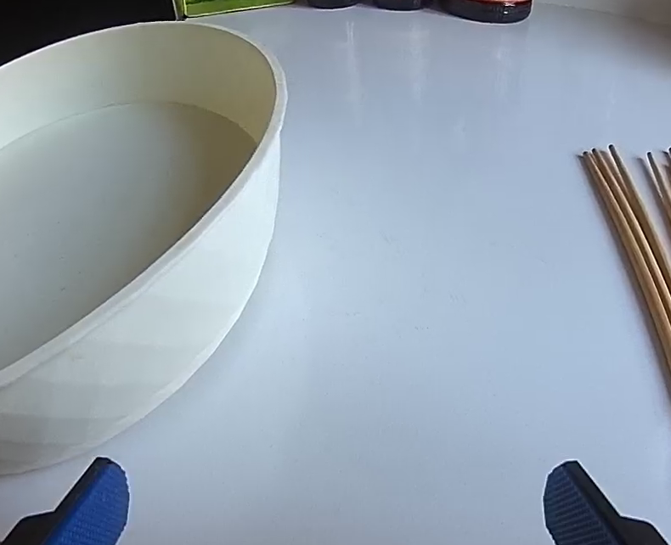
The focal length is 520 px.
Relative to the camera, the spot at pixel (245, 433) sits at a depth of 7.7 inches.
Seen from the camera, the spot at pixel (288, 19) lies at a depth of 19.5 inches.
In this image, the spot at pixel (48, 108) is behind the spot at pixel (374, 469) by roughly 5.5 inches.
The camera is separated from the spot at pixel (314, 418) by 7.8 inches.
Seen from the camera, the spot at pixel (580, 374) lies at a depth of 8.0 inches.
